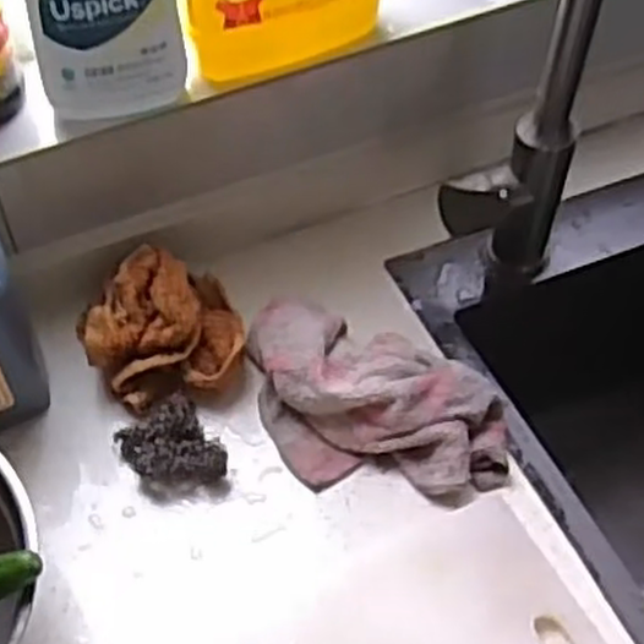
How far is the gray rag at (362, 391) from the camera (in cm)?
68.5
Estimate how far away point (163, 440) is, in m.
0.674
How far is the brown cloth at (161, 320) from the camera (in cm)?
72.3
